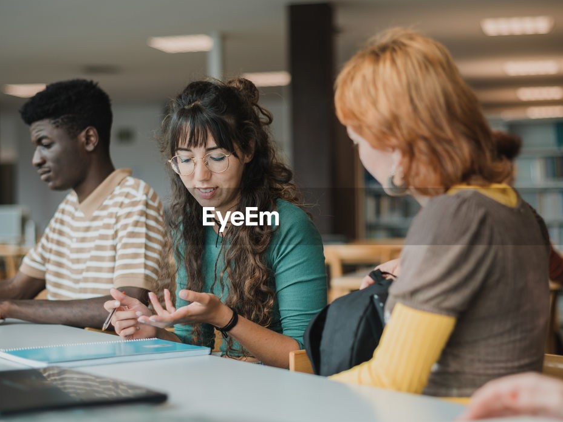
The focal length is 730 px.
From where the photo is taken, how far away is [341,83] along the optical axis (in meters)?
1.14

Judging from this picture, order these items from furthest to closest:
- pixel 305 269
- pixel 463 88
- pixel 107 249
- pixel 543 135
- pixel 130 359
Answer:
pixel 543 135 > pixel 107 249 > pixel 305 269 > pixel 130 359 > pixel 463 88

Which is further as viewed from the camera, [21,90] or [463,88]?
[21,90]

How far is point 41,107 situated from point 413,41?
147 cm

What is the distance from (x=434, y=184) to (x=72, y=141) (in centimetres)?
147

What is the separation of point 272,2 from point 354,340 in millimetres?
5251

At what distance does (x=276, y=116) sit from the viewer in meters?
11.3

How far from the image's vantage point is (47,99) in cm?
226

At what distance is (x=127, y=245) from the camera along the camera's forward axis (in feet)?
6.82

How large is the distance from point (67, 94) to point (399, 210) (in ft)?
22.6

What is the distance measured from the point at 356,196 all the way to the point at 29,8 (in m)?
4.00

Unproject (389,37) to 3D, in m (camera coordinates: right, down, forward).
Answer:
(0.17, -0.27, 1.14)

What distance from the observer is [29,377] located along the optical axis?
105 centimetres

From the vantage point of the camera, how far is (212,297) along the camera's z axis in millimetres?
1458

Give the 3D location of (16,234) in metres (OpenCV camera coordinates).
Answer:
(-3.04, 0.26, 8.47)

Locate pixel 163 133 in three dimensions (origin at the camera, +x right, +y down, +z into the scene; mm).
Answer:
(-318, -209, 1976)

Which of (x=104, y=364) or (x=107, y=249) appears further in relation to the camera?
(x=107, y=249)

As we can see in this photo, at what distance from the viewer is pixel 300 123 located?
6.07m

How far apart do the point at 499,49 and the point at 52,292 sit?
6.46 metres

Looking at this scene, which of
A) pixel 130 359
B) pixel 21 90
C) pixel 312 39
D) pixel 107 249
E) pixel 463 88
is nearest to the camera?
pixel 463 88

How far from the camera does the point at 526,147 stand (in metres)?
7.83

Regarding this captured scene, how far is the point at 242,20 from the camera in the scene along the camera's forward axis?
6637 mm

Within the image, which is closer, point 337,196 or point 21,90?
point 337,196
